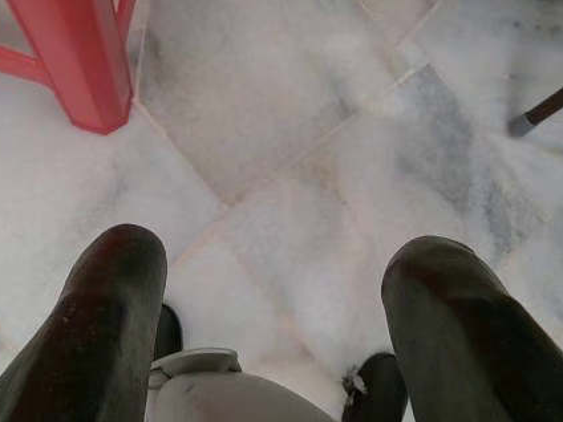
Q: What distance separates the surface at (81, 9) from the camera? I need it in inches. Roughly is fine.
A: 16 inches
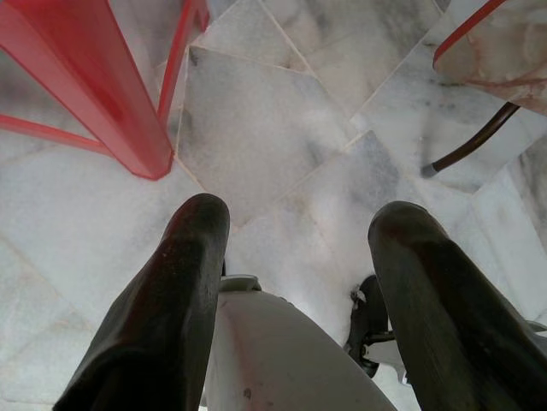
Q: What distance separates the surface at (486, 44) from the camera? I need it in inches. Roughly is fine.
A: 15 inches
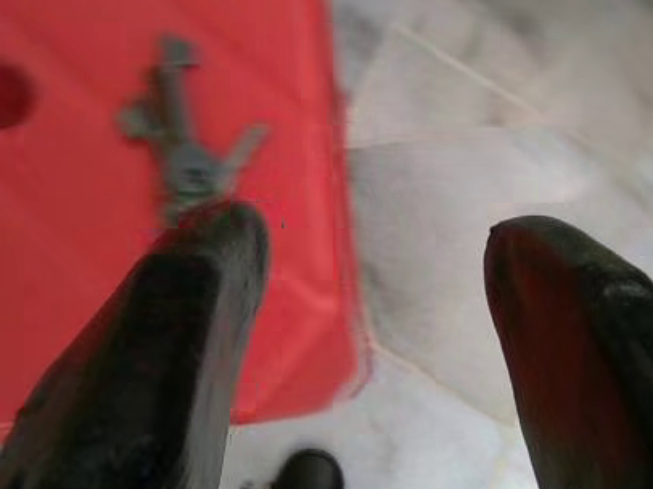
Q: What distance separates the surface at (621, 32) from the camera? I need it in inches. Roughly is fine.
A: 30 inches
